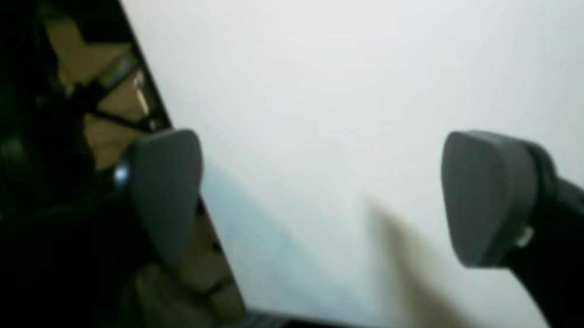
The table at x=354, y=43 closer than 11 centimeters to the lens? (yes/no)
no

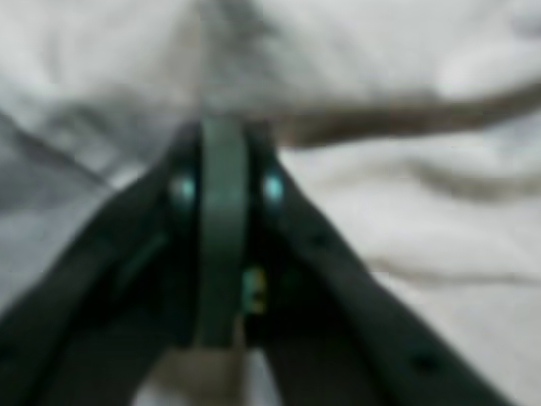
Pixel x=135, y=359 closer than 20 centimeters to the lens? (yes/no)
yes

